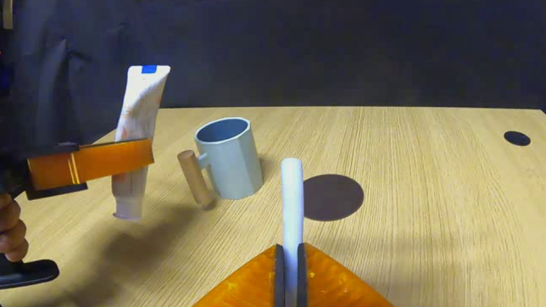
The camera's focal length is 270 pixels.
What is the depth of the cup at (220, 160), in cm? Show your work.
Physical size ≈ 10.5 cm
Edge pixels: (182, 170), (256, 152)
Size in the image = sqrt((256 - 182)^2 + (170 - 152)^2) = 76 px
Distance from the camera = focal length * physical size / size in the image = 270 * 10.5 / 76 = 37.3 cm
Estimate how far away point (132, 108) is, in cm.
23.5
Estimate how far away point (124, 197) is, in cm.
24.0
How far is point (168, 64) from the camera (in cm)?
63.1
